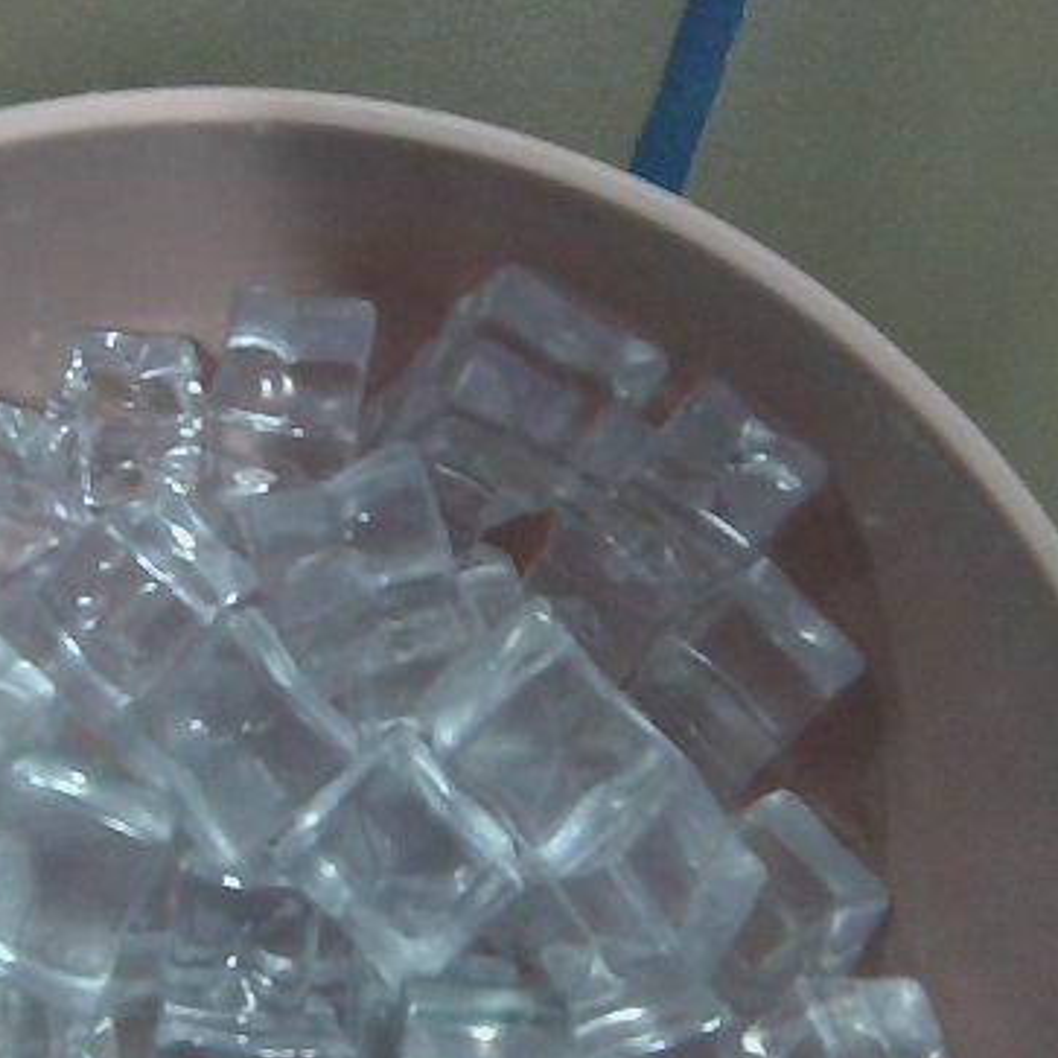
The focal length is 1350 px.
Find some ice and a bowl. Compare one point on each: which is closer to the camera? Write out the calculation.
Ice: at (292, 362), depth ≈ 18.1 cm
Bowl: at (992, 770), depth ≈ 15.9 cm
Comparison: 15.9 < 18.1
Answer: bowl
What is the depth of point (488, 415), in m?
0.170
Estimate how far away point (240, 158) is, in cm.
14.2
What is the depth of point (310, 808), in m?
0.169
